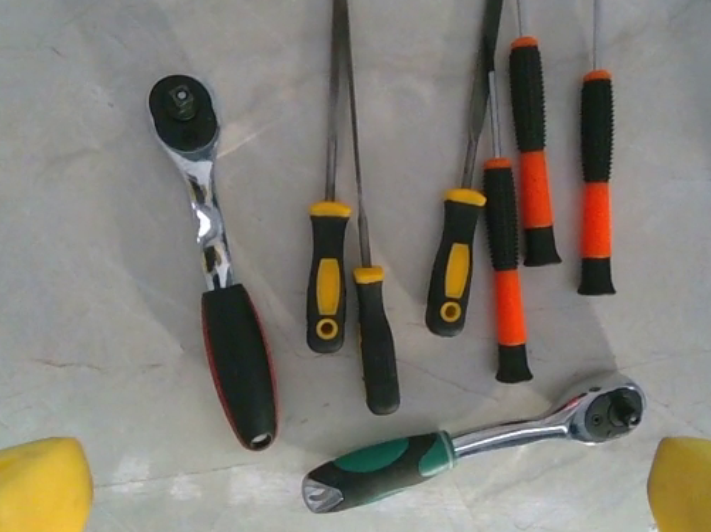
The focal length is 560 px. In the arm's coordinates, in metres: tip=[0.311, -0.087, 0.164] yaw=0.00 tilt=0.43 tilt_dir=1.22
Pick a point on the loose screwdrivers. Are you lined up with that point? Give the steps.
Loose screwdrivers: pixel (530, 158)
Spot straight below the gripper: (316, 329)
Gap right in the image ≈ 0.089 m
Gap up in the image ≈ 0.068 m
Image right, in the arm's axes = (cos(yaw), sin(yaw)) = (cos(0.00), sin(0.00)) = (1.000, 0.000)
Image up, in the arm's axes = (-sin(yaw), cos(yaw)) = (0.000, 1.000)
Move = gap right * image right + gap up * image up = 0.089 * (1.000, 0.000) + 0.068 * (0.000, 1.000) = (0.089, 0.068) m
New position = tip + move = (0.311, -0.087) + (0.089, 0.068) = (0.400, -0.019) m
Distance to move = sqrt(0.089^2 + 0.068^2) = 0.112 m
Lined up (within 0.02 m)? 0.112 >= 0.02, so no
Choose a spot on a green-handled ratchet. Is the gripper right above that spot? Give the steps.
Green-handled ratchet: pixel (487, 434)
Spot straight below the gripper: (316, 329)
Gap right in the image ≈ 0.074 m
Gap up in the image ≈ -0.051 m
Image right, in the arm's axes = (cos(yaw), sin(yaw)) = (cos(0.00), sin(0.00)) = (1.000, 0.000)
Image up, in the arm's axes = (-sin(yaw), cos(yaw)) = (0.000, 1.000)
Move = gap right * image right + gap up * image up = 0.074 * (1.000, 0.000) + (-0.051) * (0.000, 1.000) = (0.074, -0.051) m
New position = tip + move = (0.311, -0.087) + (0.074, -0.051) = (0.385, -0.138) m
Distance to move = sqrt(0.074^2 + (-0.051)^2) = 0.090 m
Lined up (within 0.02 m)? 0.090 >= 0.02, so no
